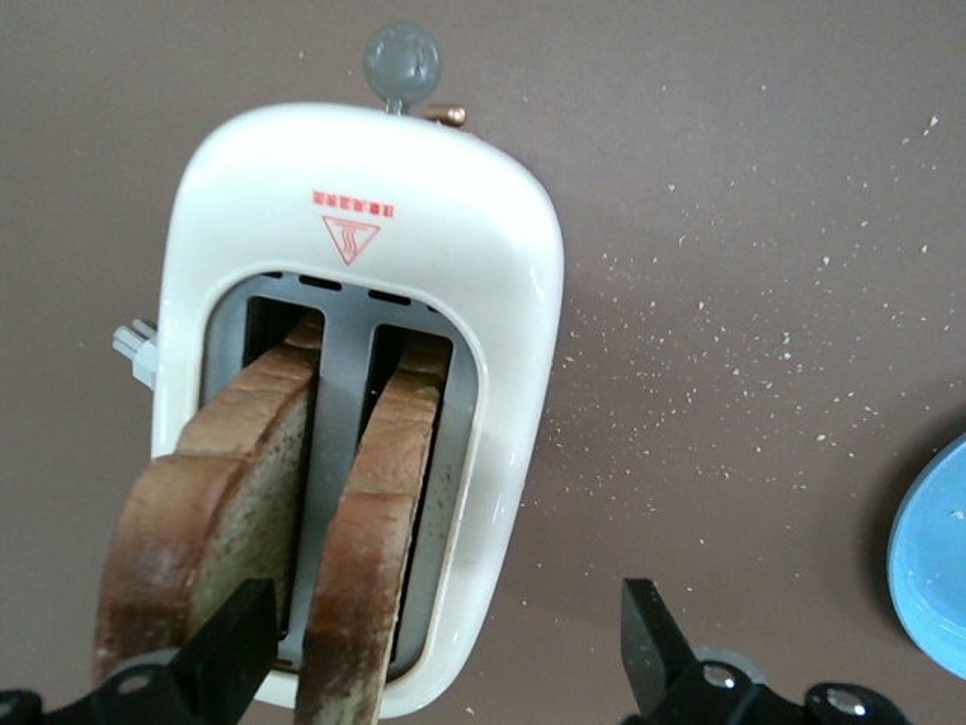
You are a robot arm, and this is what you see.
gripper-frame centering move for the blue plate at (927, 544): 27.7 cm right and 6.1 cm down
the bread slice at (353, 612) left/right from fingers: 1.9 cm left
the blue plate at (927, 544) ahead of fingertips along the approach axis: 18.3 cm
